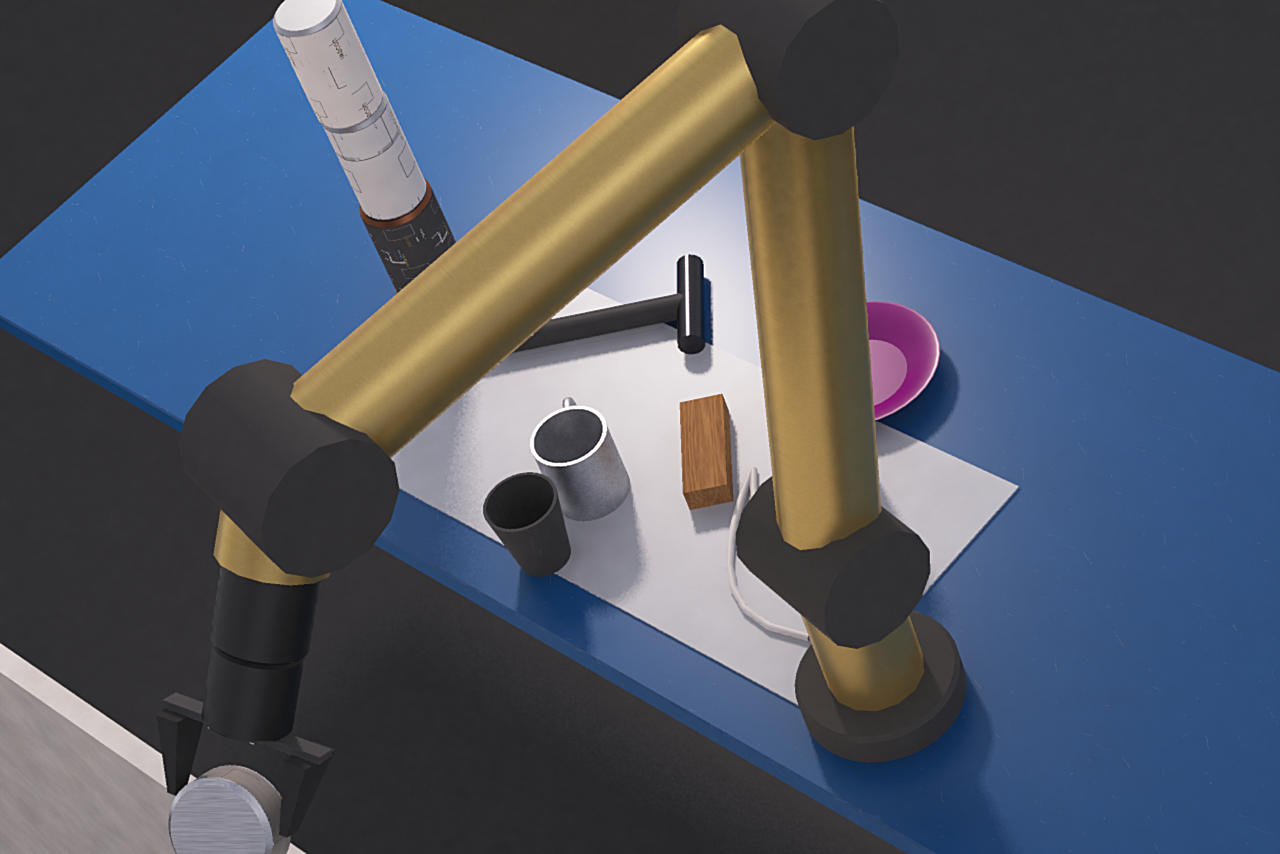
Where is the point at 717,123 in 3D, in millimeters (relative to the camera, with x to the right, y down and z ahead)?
(53, -207, 2101)

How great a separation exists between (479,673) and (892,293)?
114.9 cm

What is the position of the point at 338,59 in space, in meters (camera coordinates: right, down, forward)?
(-0.275, -0.335, 2.806)

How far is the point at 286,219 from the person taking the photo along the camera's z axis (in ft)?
10.602

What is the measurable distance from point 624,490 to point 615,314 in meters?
0.216

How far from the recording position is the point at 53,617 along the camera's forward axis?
4155mm

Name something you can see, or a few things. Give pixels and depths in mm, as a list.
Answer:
- mug (581,461): 2760 mm
- cup (529,522): 2802 mm

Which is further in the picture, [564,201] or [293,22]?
[293,22]

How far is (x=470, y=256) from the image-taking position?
2094 millimetres

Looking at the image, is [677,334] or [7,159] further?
[7,159]

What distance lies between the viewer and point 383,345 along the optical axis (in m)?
2.083

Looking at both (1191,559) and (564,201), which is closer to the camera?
(564,201)

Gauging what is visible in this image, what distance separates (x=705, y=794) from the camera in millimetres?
3646

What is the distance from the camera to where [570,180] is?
209.5cm

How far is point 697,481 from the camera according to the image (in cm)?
277.7

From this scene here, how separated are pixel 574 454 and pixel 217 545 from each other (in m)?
0.768

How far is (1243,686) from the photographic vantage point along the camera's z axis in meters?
2.492

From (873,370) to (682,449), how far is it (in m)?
0.193
